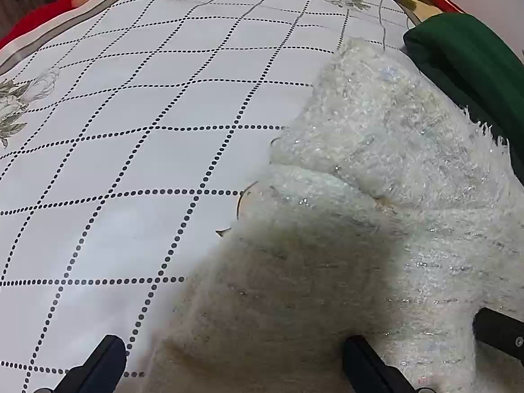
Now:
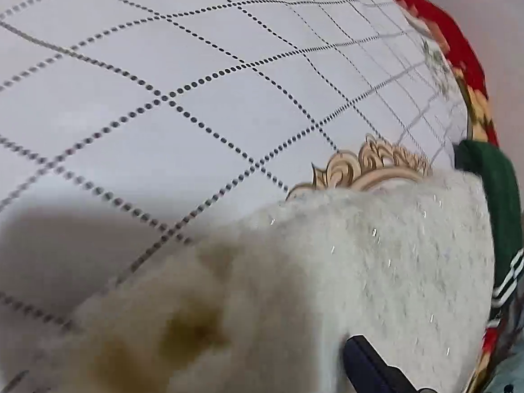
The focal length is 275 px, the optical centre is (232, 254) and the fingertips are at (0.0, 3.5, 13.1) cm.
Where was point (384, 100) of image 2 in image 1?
[280, 82]
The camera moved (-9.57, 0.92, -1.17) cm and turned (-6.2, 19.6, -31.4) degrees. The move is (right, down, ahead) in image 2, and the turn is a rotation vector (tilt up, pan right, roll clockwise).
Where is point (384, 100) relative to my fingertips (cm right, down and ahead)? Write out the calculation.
Match in image 1: (280, 82)
Lens distortion: too large to triangulate
Depth by eye ≈ 20.5 cm
Right of the camera ≈ 14.6 cm
Down from the camera ≈ -14.8 cm
From the fingertips = (right, down, depth) - fingertips = (14.6, -14.8, 20.5) - (0.0, 3.5, 13.1) = (14.6, -18.3, 7.4) cm
Between the fingers? no
